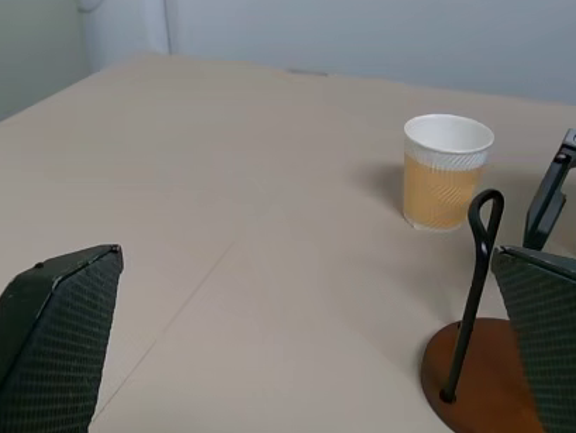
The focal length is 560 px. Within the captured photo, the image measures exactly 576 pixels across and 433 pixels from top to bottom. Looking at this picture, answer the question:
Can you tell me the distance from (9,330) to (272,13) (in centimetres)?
89.3

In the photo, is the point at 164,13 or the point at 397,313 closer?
the point at 397,313

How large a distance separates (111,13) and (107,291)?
976 millimetres

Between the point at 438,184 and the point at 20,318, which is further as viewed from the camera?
the point at 438,184

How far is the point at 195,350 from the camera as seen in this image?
0.347 metres

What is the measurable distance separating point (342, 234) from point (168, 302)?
0.155m

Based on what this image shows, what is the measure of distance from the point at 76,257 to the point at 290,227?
0.380 m

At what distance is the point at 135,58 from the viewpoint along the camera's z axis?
2.841 feet

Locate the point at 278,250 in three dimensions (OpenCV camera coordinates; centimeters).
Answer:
(-0.8, 2.7, 43.9)

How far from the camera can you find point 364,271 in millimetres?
421

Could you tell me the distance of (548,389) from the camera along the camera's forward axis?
0.088 metres

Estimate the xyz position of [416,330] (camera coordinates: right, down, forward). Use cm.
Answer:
(8.4, 7.5, 37.2)

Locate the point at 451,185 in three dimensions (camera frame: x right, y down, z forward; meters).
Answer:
(0.125, -0.024, 0.439)

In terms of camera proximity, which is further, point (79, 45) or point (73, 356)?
point (79, 45)

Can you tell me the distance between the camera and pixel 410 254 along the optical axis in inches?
17.28

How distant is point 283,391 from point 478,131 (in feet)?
0.861

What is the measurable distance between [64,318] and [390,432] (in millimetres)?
272

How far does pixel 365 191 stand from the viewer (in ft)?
1.688

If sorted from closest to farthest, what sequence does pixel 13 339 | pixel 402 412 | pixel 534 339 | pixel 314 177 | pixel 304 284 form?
1. pixel 13 339
2. pixel 534 339
3. pixel 402 412
4. pixel 304 284
5. pixel 314 177

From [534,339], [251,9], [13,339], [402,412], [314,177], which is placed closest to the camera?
[13,339]

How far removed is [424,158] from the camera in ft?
1.416

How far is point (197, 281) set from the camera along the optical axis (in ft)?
1.322

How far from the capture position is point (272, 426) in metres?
0.306
